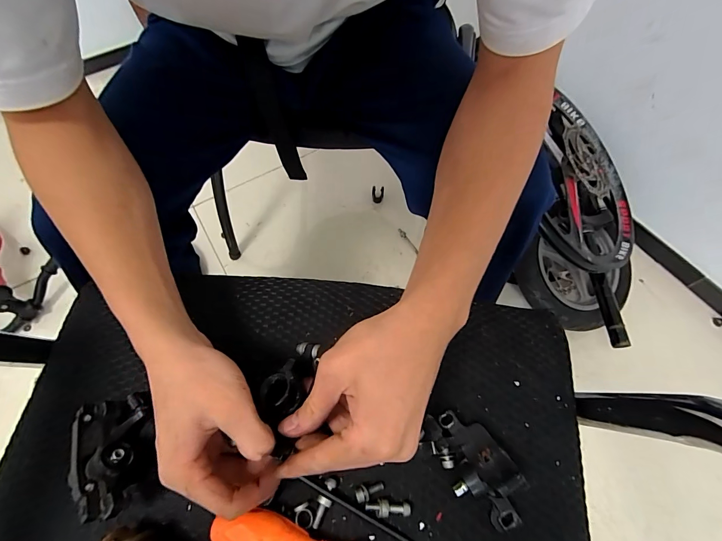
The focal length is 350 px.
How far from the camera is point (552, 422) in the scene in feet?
0.91

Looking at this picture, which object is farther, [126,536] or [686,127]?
[686,127]

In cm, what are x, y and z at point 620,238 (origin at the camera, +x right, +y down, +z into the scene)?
(53.2, -6.6, 70.9)

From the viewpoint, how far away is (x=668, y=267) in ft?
2.72

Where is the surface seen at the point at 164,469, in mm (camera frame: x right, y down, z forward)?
(-121, 123, 213)

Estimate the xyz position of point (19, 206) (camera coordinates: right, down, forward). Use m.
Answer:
(-0.987, -0.186, 1.001)

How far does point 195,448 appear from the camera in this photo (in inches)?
8.60

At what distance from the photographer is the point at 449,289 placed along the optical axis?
225mm

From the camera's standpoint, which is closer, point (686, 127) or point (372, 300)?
point (372, 300)

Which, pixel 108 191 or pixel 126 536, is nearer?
pixel 126 536

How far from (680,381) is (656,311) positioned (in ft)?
0.52

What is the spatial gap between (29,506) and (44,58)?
329 millimetres

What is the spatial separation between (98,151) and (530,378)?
40.0 centimetres

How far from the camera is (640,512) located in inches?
25.36

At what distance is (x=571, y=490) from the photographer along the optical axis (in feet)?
0.86

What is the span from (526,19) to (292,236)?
74.2cm

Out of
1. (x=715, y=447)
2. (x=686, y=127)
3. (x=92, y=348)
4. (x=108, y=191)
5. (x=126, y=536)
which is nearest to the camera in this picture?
(x=715, y=447)

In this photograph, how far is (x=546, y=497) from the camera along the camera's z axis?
0.840 feet

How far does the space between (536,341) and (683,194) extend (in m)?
0.85

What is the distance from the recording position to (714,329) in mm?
779

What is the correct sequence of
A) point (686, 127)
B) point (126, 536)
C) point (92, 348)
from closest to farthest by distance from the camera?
point (126, 536) < point (92, 348) < point (686, 127)

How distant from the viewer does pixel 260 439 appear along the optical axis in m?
0.21

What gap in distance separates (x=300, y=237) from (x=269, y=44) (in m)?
0.54
